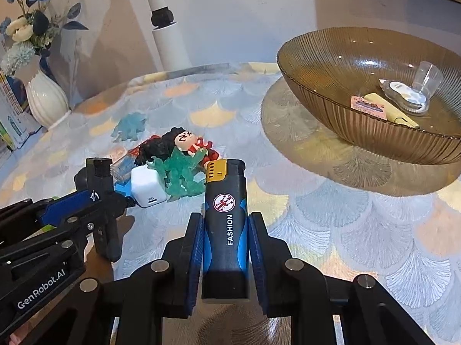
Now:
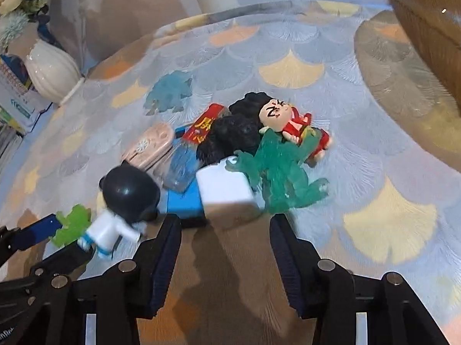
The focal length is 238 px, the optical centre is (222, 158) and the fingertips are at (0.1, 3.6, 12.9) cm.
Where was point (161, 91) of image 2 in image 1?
[124, 126]
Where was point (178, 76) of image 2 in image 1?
[136, 116]
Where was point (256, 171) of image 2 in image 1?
[163, 170]
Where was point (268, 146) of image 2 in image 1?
[173, 156]
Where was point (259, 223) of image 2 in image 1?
[165, 204]
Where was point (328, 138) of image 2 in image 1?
[218, 156]
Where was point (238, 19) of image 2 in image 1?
[187, 77]
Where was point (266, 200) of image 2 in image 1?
[167, 187]
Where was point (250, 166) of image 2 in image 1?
[160, 166]
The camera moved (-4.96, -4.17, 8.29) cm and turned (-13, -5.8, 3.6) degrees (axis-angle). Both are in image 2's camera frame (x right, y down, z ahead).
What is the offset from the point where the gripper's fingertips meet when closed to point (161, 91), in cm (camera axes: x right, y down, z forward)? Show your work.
Match in image 1: (124, 126)
Lens distortion: too large to triangulate
Estimated depth ≈ 21.1 cm
Right of the camera ≈ -5.7 cm
Down from the camera ≈ -6.3 cm
Offset = (right, down, depth) - fingertips = (-5.7, -6.3, 21.1) - (0.1, 3.6, 12.9) = (-5.8, -9.9, 8.2) cm
Between the fingers? no
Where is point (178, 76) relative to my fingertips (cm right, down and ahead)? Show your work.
Match in image 1: (136, 116)
Lens distortion: too large to triangulate
Estimated depth ≈ 20.8 cm
Right of the camera ≈ -4.1 cm
Down from the camera ≈ -7.6 cm
Offset = (right, down, depth) - fingertips = (-4.1, -7.6, 20.8) - (0.1, 3.6, 12.9) = (-4.2, -11.2, 7.9) cm
Between the fingers? no
